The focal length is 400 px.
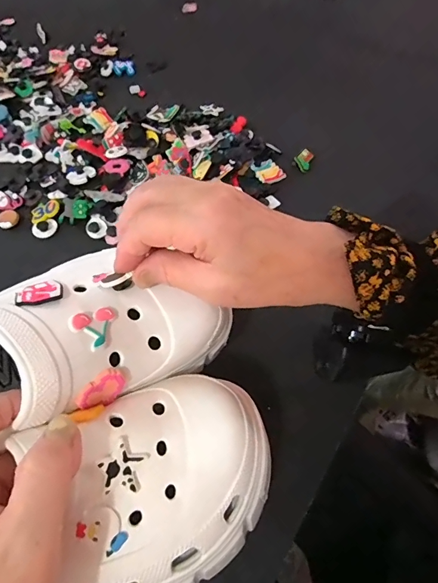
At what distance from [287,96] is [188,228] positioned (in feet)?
2.192

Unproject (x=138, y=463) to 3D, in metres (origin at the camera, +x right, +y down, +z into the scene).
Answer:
(-0.042, 0.090, 0.211)

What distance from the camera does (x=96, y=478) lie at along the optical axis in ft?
0.654

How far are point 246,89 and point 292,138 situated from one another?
13.3 cm

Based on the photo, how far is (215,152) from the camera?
44.4cm

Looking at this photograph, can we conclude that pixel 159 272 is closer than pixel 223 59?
Yes

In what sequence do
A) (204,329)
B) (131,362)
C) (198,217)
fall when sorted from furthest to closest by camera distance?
(204,329) > (131,362) > (198,217)

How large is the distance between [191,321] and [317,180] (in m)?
0.276

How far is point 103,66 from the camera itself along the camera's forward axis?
54.8cm

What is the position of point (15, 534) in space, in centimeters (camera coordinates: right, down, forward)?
(-7.9, 9.4, 15.6)

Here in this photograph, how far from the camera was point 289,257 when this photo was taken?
0.697 feet

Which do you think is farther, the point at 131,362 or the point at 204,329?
the point at 204,329

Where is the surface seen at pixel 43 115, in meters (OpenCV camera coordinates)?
(-0.210, -0.212, 0.483)

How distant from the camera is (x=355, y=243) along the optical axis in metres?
0.235

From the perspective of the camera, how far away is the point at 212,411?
230 mm

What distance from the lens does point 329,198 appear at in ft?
1.501

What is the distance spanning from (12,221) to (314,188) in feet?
1.054

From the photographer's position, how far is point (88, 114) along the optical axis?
493 mm

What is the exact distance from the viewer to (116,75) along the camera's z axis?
1.792ft

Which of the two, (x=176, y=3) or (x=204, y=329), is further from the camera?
(x=176, y=3)

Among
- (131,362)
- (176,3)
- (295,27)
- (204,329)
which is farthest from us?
(176,3)

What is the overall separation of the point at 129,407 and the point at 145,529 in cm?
6.2

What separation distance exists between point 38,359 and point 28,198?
0.274m
